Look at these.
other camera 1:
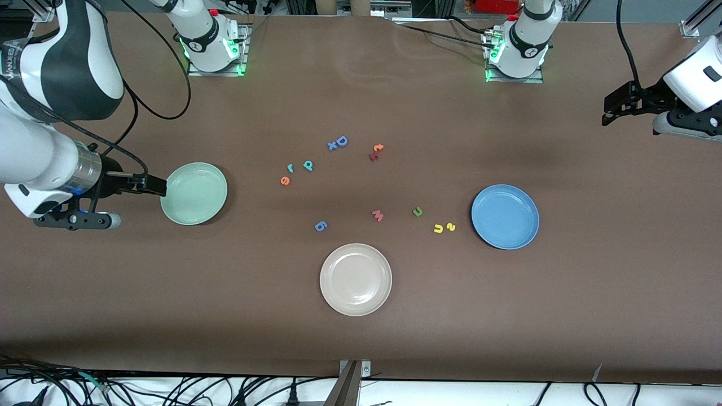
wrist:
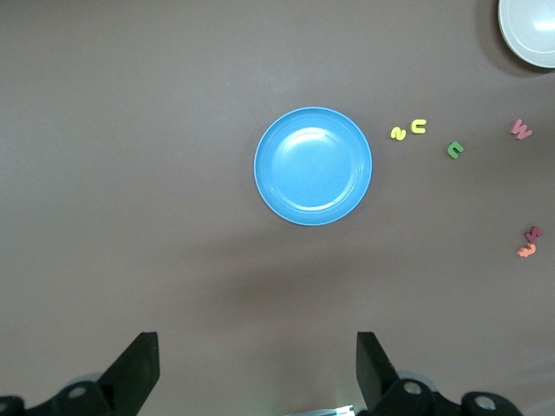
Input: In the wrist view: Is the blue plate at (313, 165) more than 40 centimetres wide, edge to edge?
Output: No
